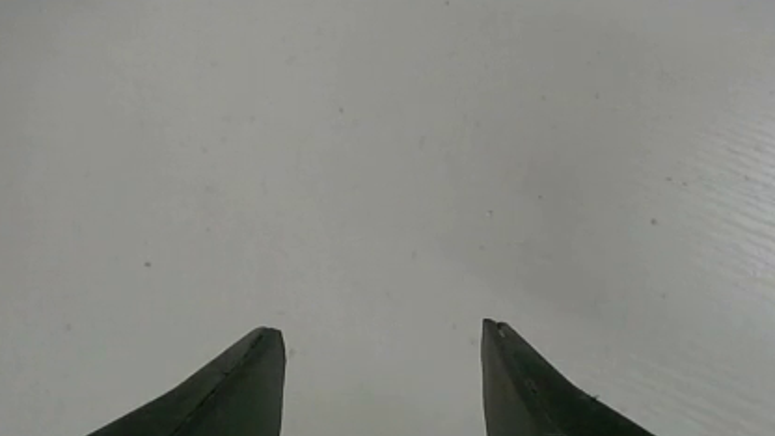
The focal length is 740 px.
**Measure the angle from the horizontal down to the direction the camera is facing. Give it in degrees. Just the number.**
65

